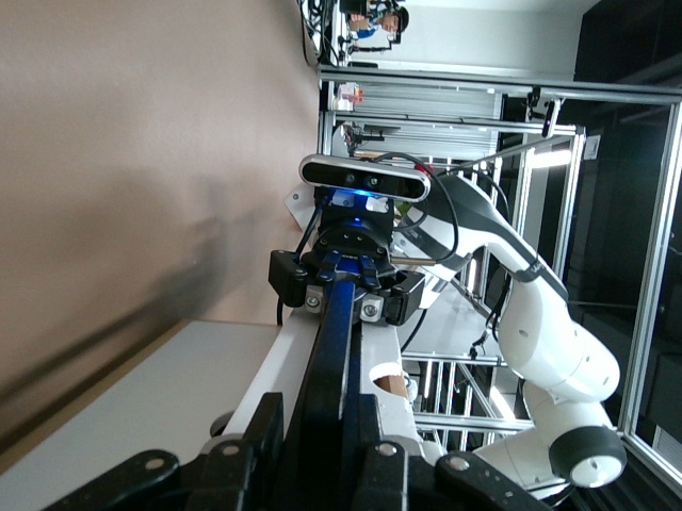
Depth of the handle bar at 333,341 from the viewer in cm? roughly 16.7 cm
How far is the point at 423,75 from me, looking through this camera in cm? roughly 129.7 cm
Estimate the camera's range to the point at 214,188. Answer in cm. roughly 47.1 cm
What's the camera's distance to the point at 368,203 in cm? roughly 33.7 cm
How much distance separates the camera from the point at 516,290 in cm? roughly 55.1 cm
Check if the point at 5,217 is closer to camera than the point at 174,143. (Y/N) Y
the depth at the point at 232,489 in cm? roughly 9.2 cm
